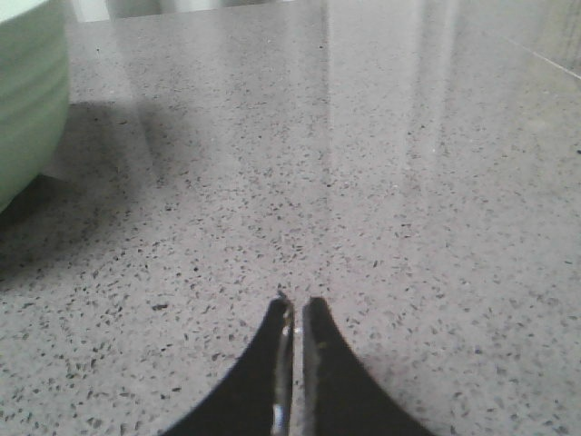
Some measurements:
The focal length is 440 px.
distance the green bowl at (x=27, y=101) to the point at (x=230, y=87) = 189 millimetres
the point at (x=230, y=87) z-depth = 356 millimetres
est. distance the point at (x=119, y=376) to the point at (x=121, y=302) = 35 millimetres
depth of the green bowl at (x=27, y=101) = 183 millimetres
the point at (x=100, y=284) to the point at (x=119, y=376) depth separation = 36 millimetres
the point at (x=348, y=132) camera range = 284 millimetres
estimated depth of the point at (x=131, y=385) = 148 millimetres
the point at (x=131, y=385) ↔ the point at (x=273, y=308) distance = 73 millimetres
